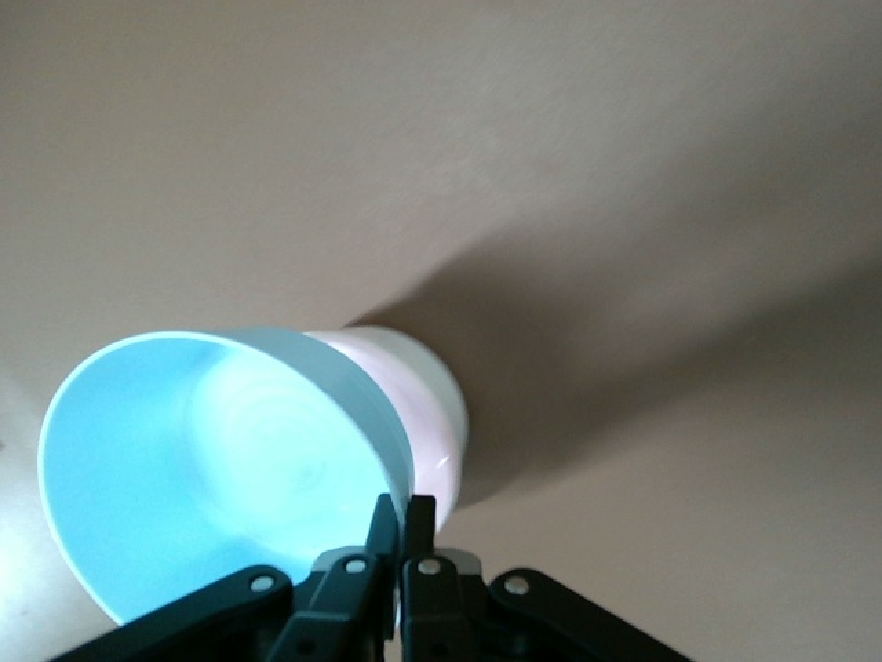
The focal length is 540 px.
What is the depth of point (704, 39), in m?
0.194
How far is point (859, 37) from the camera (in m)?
0.178
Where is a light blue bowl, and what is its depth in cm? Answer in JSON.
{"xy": [203, 455], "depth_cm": 19.8}
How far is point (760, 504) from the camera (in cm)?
23.7
